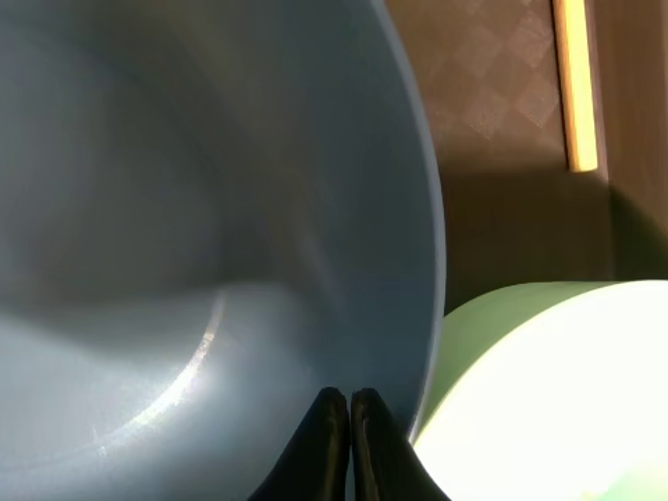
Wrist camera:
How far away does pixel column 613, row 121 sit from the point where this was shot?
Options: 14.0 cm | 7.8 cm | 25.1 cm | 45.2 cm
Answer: 14.0 cm
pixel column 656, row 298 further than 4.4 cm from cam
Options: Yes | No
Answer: Yes
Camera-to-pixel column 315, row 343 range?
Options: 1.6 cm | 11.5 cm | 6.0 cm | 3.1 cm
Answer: 11.5 cm
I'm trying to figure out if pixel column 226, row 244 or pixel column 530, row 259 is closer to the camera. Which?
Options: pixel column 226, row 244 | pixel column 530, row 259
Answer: pixel column 226, row 244
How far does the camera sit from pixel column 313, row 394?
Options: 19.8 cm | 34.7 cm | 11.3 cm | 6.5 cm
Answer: 11.3 cm
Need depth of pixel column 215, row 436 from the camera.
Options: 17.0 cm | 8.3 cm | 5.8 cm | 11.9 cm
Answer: 11.9 cm
